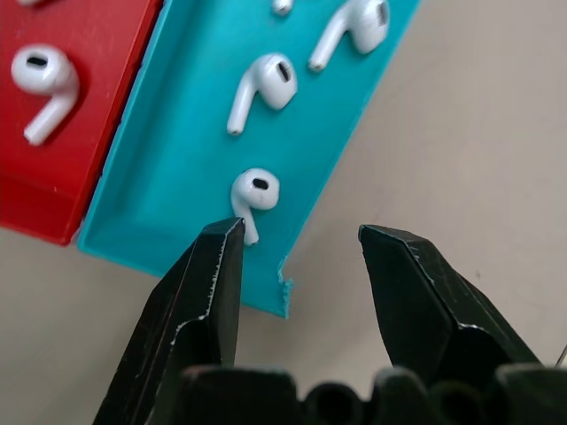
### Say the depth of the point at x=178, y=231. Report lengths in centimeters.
13.2 centimeters.

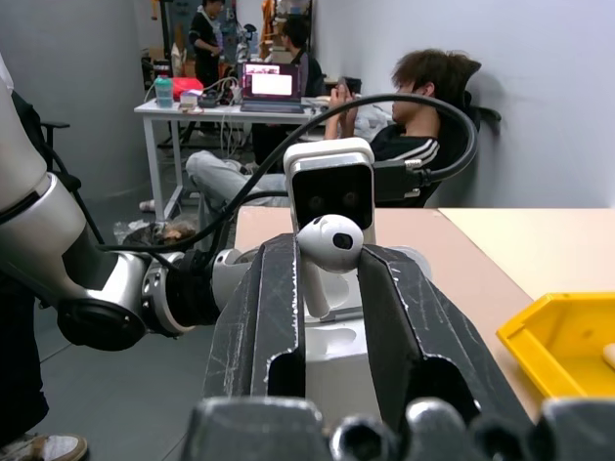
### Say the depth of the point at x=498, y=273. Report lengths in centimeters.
56.0 centimeters.

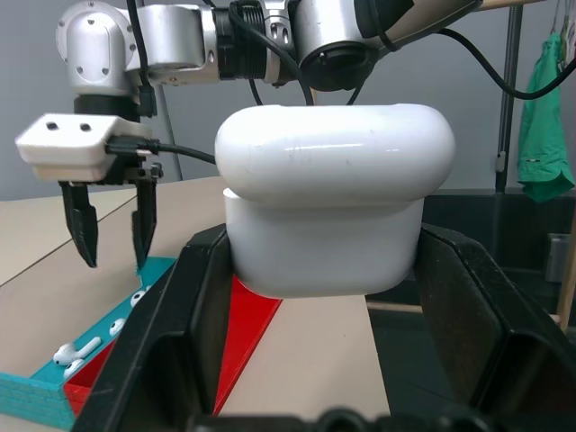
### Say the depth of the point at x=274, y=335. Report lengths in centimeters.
24.6 centimeters.

